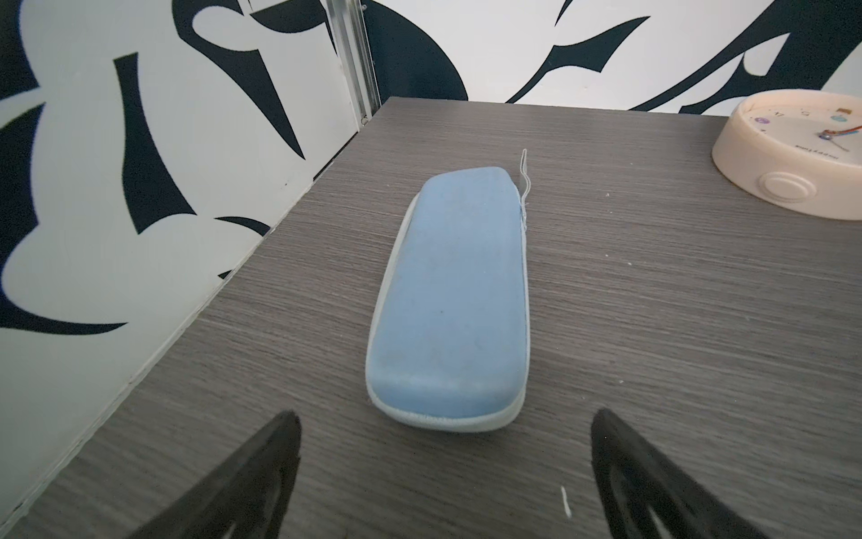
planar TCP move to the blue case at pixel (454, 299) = right: 1.1 centimeters and up: 0.5 centimeters
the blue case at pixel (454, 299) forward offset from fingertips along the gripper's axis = 6.5 centimeters
